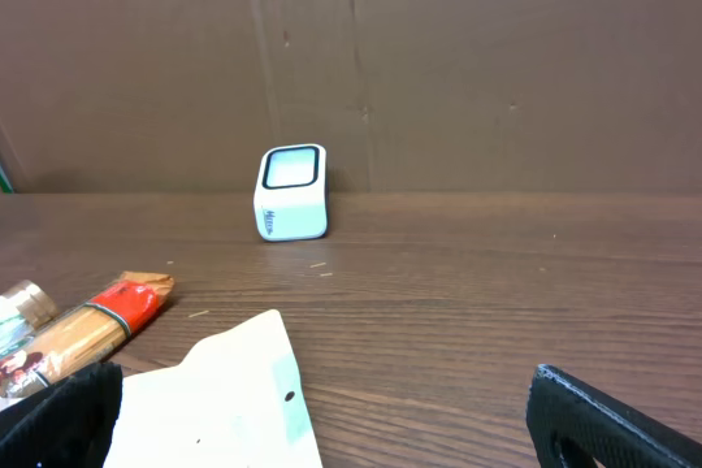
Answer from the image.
So in this frame, is the package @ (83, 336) off to the right or the left of the gripper?
(1) left
(2) right
1
Would moving the gripper left take it toward the white cube-shaped scanner?
(1) No
(2) Yes
2
With respect to the picture, does the white cube-shaped scanner head down or up to reach the package?
(1) down
(2) up
1
